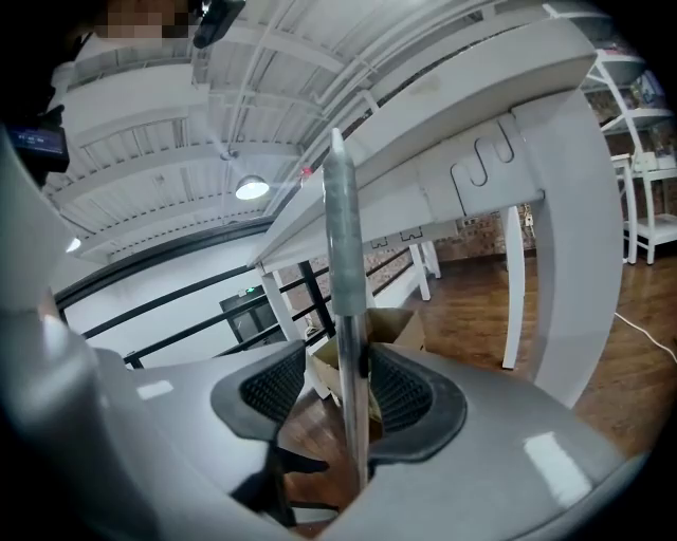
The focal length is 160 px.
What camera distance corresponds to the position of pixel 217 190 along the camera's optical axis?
313.1cm

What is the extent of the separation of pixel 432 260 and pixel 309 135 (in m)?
3.13

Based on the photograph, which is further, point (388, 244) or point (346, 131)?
point (346, 131)

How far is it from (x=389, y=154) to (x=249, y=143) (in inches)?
130.47

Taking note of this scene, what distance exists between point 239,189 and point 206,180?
1718 millimetres

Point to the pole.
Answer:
(345, 244)

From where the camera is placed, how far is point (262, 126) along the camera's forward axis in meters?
1.96

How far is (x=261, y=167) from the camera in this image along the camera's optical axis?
3069mm

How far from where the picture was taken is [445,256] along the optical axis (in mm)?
1722

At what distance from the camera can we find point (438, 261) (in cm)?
180.7

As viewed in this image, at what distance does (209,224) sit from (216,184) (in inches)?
88.57

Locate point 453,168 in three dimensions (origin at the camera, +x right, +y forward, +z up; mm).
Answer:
(67, 73, 56)

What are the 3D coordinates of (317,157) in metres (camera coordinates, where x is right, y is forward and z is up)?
(-0.366, 2.647, 2.003)

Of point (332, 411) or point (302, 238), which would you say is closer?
point (302, 238)

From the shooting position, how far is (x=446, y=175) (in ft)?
0.26

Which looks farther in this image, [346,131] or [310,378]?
[346,131]

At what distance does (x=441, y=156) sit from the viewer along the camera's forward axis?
0.08m

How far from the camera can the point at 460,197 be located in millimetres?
79
